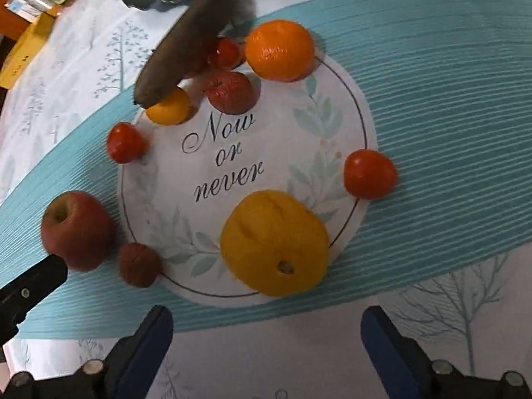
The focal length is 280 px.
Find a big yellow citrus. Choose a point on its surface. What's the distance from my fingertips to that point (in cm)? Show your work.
Where the fingertips would meet: at (268, 309), depth ~ 12.9 cm
Big yellow citrus: at (274, 242), depth ~ 12.3 cm
Ahead = object depth - fingertip depth = 12.3 - 12.9 = -0.6 cm
Right of the fingertips ~ 0.2 cm
Down from the fingertips ~ -3.2 cm
Total distance = sqrt(ahead**2 + right**2 + down**2) = sqrt((-0.6)**2 + 0.2**2 + (-3.2)**2) = 3.3 cm
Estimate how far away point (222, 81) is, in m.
0.164
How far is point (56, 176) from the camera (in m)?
0.259
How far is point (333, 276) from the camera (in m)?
0.160
